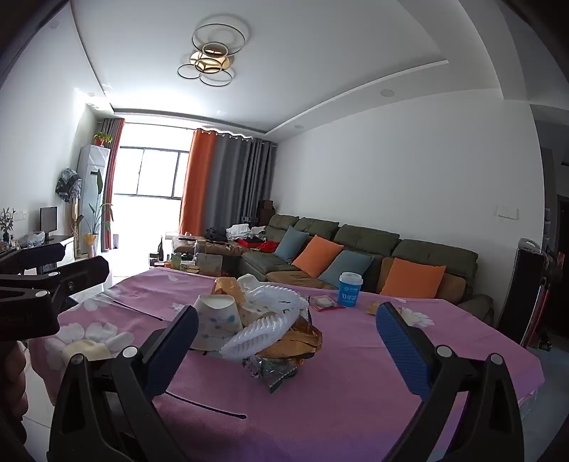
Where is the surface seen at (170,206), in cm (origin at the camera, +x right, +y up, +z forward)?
(-220.1, 76.0, 369.7)

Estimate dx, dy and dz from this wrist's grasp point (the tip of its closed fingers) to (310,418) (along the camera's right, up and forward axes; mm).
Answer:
(23, -134, 36)

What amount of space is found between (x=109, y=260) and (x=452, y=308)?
11.930 feet

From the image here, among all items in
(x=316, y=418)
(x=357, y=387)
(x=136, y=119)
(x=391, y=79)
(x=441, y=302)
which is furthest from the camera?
(x=136, y=119)

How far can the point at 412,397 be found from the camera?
0.607 feet

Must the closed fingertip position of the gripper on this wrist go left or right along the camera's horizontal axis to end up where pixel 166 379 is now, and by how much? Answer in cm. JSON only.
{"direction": "left", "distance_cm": 4.9}

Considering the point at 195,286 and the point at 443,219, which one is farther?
the point at 443,219

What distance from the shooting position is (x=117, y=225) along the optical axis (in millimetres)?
3176

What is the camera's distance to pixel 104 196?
2442 millimetres

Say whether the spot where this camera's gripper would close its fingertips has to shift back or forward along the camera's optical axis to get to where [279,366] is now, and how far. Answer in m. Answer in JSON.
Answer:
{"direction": "forward", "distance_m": 0.091}

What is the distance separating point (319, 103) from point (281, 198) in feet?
5.587

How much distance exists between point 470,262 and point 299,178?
257.5cm

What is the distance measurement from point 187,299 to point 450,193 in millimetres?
1804

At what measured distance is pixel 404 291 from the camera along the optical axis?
1190 mm

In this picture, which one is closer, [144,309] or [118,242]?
[144,309]

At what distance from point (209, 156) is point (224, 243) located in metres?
1.700

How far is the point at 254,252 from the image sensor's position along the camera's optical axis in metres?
2.509

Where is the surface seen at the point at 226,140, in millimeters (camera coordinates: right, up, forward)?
(-1060, 1860, 3433)

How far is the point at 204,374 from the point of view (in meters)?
0.206

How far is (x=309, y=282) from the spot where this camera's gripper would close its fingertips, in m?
1.583

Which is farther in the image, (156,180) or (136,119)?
(156,180)

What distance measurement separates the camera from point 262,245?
2.698 meters

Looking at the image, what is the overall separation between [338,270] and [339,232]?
550mm

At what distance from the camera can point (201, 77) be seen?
1765 mm

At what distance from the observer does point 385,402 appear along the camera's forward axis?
7.23 inches

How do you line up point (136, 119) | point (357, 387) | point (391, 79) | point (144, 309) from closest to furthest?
point (357, 387)
point (144, 309)
point (391, 79)
point (136, 119)

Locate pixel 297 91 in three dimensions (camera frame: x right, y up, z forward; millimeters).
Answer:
(136, 1835, 2119)
